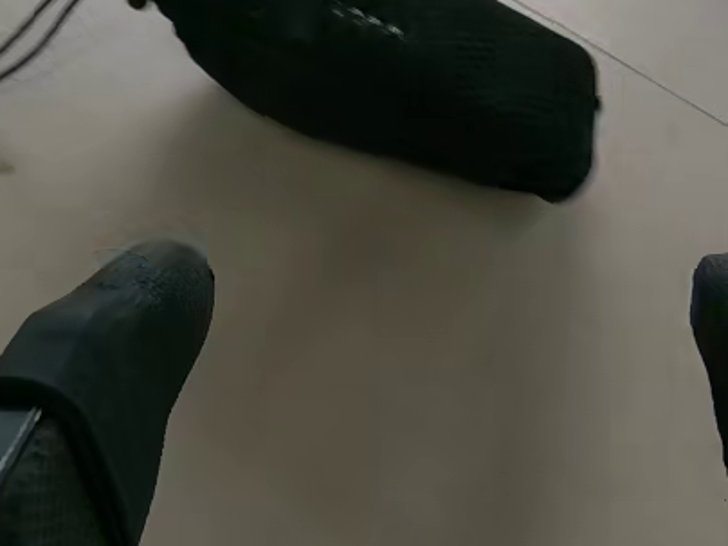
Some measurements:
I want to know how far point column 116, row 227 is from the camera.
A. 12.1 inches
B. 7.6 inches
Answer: B
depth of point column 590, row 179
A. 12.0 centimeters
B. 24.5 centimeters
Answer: B
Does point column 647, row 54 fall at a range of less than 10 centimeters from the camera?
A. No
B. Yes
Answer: A
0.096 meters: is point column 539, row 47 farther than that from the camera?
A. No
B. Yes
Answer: B
